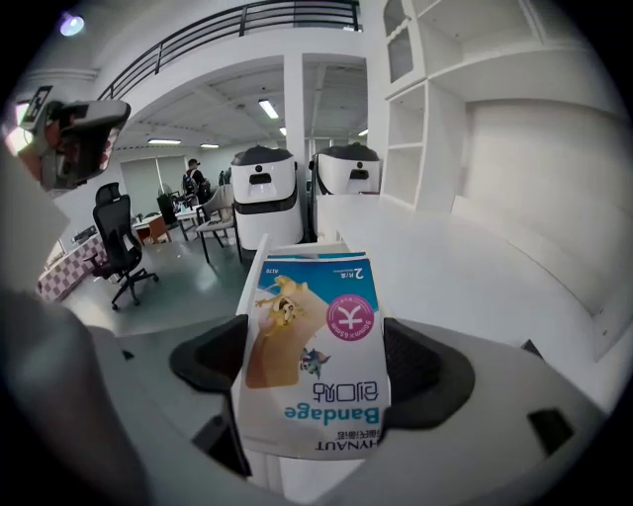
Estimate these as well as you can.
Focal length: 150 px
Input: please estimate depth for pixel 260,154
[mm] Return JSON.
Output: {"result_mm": 968}
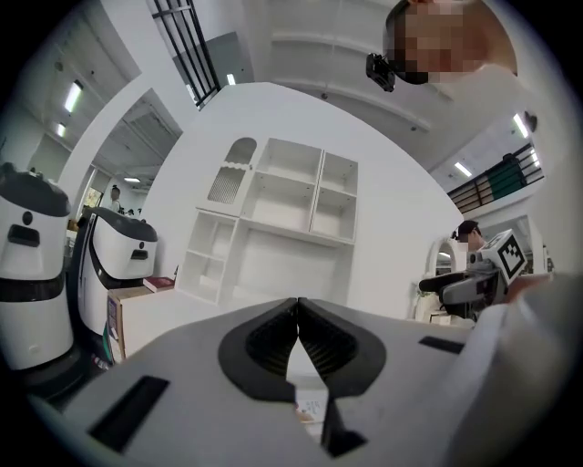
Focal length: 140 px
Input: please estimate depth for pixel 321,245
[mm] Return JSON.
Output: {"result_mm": 1023}
